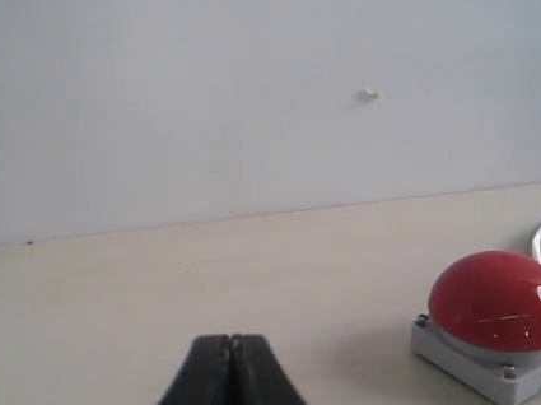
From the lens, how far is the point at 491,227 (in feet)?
2.099

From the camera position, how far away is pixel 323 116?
664 millimetres

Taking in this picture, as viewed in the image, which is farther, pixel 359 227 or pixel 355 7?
pixel 359 227

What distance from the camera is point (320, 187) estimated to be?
702mm

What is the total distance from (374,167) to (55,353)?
15.15 inches

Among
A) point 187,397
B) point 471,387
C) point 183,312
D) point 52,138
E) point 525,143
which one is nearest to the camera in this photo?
point 187,397

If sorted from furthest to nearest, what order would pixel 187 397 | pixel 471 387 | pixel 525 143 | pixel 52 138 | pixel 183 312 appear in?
pixel 525 143 → pixel 52 138 → pixel 183 312 → pixel 471 387 → pixel 187 397

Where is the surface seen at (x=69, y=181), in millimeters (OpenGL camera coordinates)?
(-219, 23, -671)

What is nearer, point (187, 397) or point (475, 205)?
point (187, 397)

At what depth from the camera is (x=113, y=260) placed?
0.643m

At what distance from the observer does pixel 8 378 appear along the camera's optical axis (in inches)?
18.72

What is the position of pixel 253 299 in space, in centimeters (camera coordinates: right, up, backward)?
(-1.5, -8.6, -55.3)

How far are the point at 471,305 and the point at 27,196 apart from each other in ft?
1.571

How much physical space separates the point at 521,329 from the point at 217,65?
37.5 cm

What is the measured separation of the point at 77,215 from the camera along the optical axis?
27.19 inches

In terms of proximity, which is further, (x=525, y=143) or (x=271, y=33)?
(x=525, y=143)

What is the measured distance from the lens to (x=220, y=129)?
660mm

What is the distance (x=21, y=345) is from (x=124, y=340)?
8.9 centimetres

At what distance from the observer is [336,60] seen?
638 millimetres

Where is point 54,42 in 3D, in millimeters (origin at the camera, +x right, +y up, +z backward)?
(-211, 156, -603)

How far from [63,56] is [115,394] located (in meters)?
0.338

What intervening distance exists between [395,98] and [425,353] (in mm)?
300

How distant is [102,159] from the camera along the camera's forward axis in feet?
2.174
